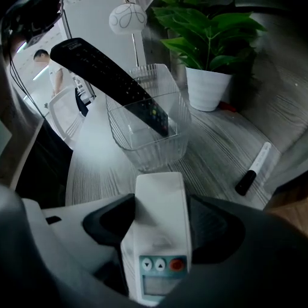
From the lens, the white remote control at <160, 234> is about 71 mm away.
The grey wooden desk at <217, 150> lies at roughly 138 mm from the camera.
Between the surface at <99, 180> and the surface at <163, 179>, the one closer to the camera is the surface at <163, 179>.
The camera is separated from the potted green plant at <208, 87> by 140 mm.
The distance between the camera and the surface at <148, 216> comes out to 83 mm.
The depth of the surface at <117, 187> is 129 mm.
From the viewpoint of this photo, the surface at <227, 158> is 127 mm away.
The surface at <106, 193> sits 126 mm from the camera.
